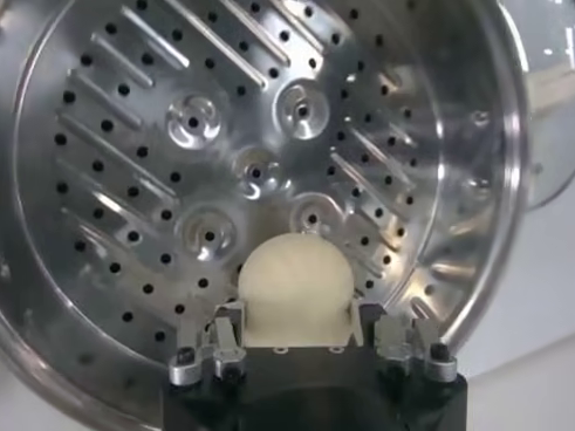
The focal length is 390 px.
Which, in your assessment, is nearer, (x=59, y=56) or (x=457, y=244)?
(x=59, y=56)

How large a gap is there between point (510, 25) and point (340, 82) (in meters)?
0.102

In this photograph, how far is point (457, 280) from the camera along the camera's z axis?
254 millimetres

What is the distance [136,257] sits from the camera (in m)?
0.240

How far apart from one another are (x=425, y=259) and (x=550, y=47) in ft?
1.302

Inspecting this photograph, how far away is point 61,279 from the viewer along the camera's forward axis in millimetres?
226

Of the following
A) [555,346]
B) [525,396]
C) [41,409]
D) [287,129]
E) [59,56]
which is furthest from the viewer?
[555,346]

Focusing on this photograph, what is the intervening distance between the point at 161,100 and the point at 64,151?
6.3 centimetres

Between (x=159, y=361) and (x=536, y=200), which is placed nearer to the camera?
(x=159, y=361)

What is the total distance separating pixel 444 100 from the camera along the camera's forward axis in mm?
275

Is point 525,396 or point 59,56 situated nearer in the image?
point 59,56

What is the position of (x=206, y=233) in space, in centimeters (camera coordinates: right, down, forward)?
(-5.3, 1.2, 25.3)

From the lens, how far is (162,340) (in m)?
0.255

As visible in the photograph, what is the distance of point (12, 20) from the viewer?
0.187 m

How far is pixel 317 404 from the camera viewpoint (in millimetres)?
129

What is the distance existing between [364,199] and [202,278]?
0.129m

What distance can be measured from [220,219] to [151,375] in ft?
0.349

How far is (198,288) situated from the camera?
0.831 ft

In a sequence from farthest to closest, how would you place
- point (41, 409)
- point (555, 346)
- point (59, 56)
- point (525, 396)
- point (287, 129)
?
point (555, 346) > point (525, 396) > point (41, 409) > point (287, 129) > point (59, 56)

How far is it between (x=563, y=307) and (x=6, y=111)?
665 millimetres

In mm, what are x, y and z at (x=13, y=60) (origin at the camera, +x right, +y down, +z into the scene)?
(-142, -80, 198)

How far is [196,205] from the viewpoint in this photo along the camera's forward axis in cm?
24.8

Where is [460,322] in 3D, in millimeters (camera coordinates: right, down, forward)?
(105, 65, 232)
